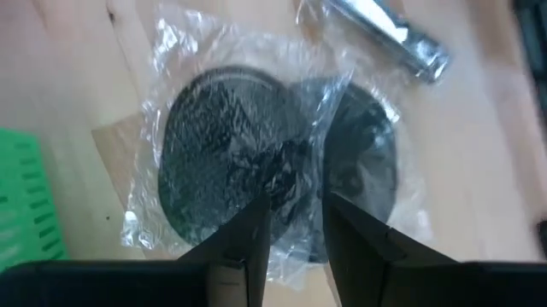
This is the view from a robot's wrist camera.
Operator: I'm teleoperating. How do I nudge the gripper in its own frame to get to the green basket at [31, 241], in cm? Roughly is fine.
Robot: Left: 12 cm, down: 2 cm, forward: 0 cm
